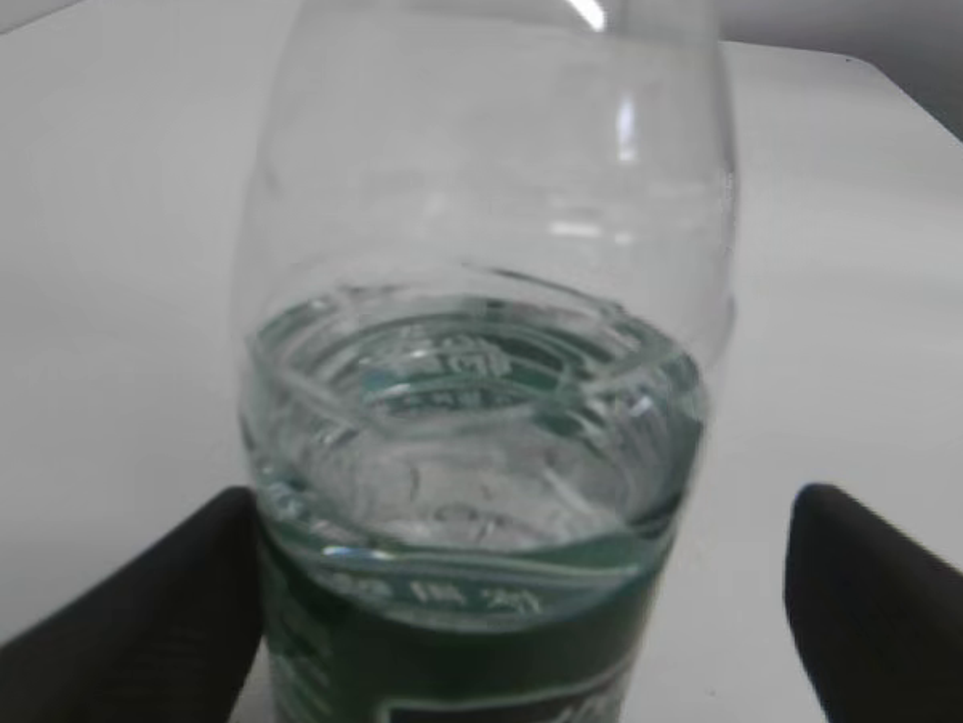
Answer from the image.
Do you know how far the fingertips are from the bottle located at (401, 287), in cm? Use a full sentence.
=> The straight-line distance between the gripper tips and the bottle located at (401, 287) is 17.8cm.
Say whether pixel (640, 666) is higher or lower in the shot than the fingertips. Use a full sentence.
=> Pixel (640, 666) is lower in the shot.
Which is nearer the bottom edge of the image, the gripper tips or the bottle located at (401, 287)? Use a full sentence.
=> The gripper tips are nearer the bottom of the image than the bottle located at (401, 287).
